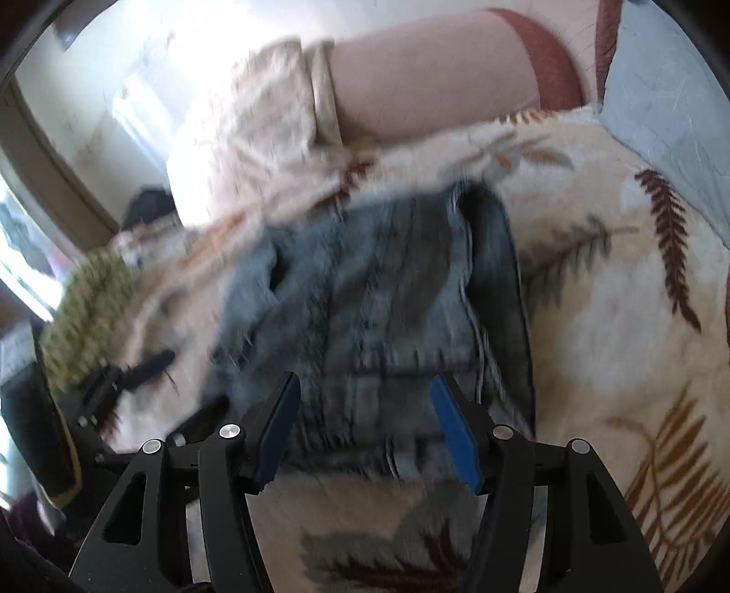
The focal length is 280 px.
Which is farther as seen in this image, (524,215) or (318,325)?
(524,215)

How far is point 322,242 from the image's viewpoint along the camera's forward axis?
185 mm

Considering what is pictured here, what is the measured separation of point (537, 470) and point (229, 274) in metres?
0.375

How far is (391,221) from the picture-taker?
0.180 metres

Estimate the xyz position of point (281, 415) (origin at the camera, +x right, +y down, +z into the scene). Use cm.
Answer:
(-2.8, 3.8, 8.8)

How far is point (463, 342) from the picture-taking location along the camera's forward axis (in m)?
0.138

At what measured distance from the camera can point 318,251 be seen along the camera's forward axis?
0.599 ft

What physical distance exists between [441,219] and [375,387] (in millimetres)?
121

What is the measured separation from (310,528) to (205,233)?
534 millimetres

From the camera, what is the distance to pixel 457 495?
12.0 cm

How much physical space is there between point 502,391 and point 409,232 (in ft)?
0.371

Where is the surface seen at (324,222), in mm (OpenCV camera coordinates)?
(-28, -60, 196)

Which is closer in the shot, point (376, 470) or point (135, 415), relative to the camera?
point (376, 470)

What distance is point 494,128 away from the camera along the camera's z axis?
322 mm

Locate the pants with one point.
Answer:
(379, 297)

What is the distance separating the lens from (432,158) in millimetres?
322

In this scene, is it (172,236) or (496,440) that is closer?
(496,440)

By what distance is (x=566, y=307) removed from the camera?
15.3 cm
